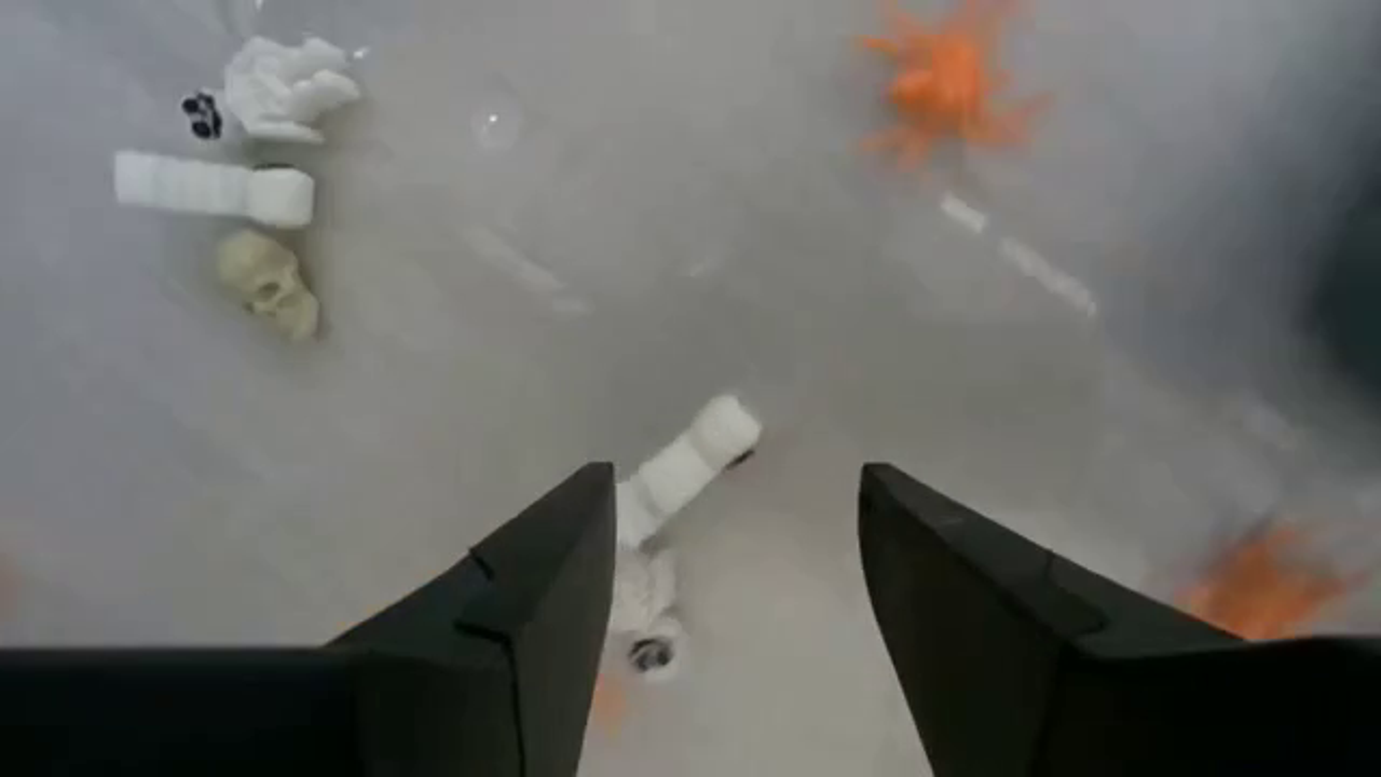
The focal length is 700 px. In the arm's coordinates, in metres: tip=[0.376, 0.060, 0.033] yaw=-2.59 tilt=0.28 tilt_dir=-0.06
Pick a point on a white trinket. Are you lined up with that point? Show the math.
White trinket: at (689, 462)
Going straight down, the gripper lands at: (778, 442)
Gap right in the picture ≈ -0.018 m
Gap up in the picture ≈ -0.005 m
Picture right, in the arm's axes = (cos(yaw), sin(yaw)) = (cos(-2.59), sin(-2.59)) = (-0.852, -0.524)
Picture up, in the arm's axes = (-sin(yaw), cos(yaw)) = (0.524, -0.852)
Move = gap right × picture right + gap up × picture up = -0.018 × (-0.852, -0.524) + (-0.005) × (0.524, -0.852) = (0.013, 0.014) m
Goal = tip + move = (0.376, 0.060) + (0.013, 0.014) = (0.389, 0.074) m
Length of the move = √(0.013² + 0.014²) = 0.019 m
Lined up (within 0.02 m)? 0.019 < 0.02, so yes
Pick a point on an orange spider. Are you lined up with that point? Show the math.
Orange spider: at (946, 78)
Going straight down, the gripper lands at: (778, 442)
Gap right in the picture ≈ 0.028 m
Gap up in the picture ≈ 0.070 m
Picture right, in the arm's axes = (cos(yaw), sin(yaw)) = (cos(-2.59), sin(-2.59)) = (-0.852, -0.524)
Picture up, in the arm's axes = (-sin(yaw), cos(yaw)) = (0.524, -0.852)
Move = gap right × picture right + gap up × picture up = 0.028 × (-0.852, -0.524) + 0.070 × (0.524, -0.852) = (0.013, -0.074) m
Goal = tip + move = (0.376, 0.060) + (0.013, -0.074) = (0.389, -0.014) m
Length of the move = √(0.013² + (-0.074)²) = 0.075 m
Lined up (within 0.02 m)? 0.075 ≥ 0.02, so no
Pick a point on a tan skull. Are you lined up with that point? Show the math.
Tan skull: at (272, 281)
Going straight down, the gripper lands at: (778, 442)
Gap right in the picture ≈ -0.104 m
Gap up in the picture ≈ 0.033 m
Picture right, in the arm's axes = (cos(yaw), sin(yaw)) = (cos(-2.59), sin(-2.59)) = (-0.852, -0.524)
Picture up, in the arm's axes = (-sin(yaw), cos(yaw)) = (0.524, -0.852)
Move = gap right × picture right + gap up × picture up = -0.104 × (-0.852, -0.524) + 0.033 × (0.524, -0.852) = (0.106, 0.026) m
Goal = tip + move = (0.376, 0.060) + (0.106, 0.026) = (0.482, 0.086) m
Length of the move = √(0.106² + 0.026²) = 0.109 m
Lined up (within 0.02 m)? 0.109 ≥ 0.02, so no
